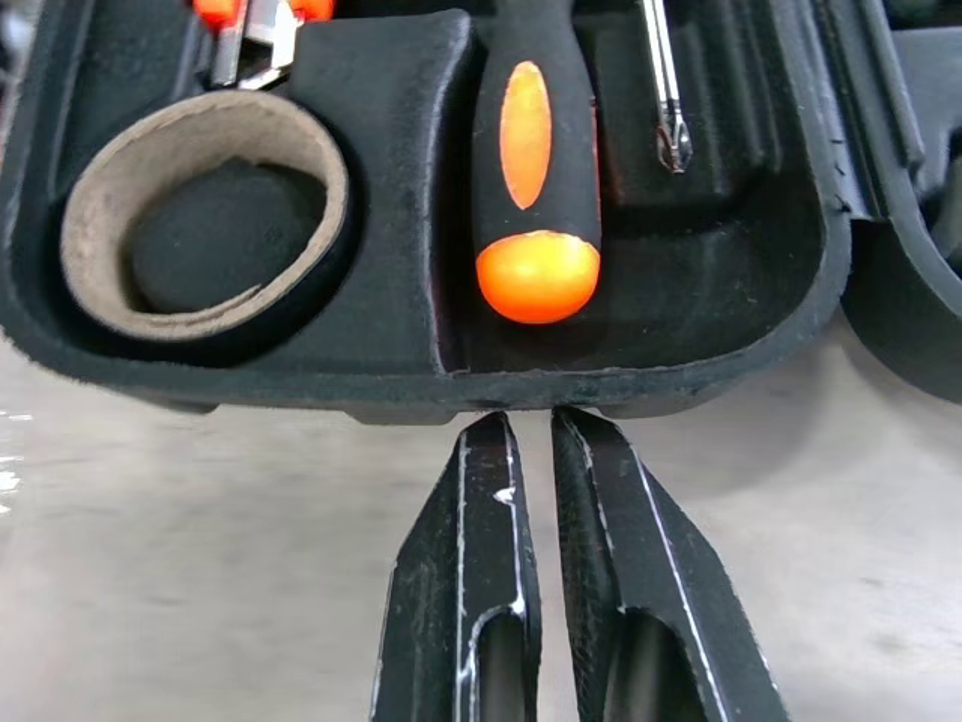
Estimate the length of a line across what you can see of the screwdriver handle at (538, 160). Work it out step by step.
True size ≈ 2.5 cm
Edges: (474, 163), (596, 159)
Size in the image = √((596 - 474)² + (163 - 159)²) = 122 px
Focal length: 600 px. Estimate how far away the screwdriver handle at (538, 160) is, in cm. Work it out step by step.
Distance from the camera = focal length × true size / size in the image = 600 × 2.5 / 122 = 12.3 cm
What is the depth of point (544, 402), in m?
0.10
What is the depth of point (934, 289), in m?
0.11
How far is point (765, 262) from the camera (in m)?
0.12
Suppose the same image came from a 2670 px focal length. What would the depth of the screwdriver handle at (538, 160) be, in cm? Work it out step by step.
Distance from the camera = focal length × true size / size in the image = 2670 × 2.5 / 122 = 54.7 cm
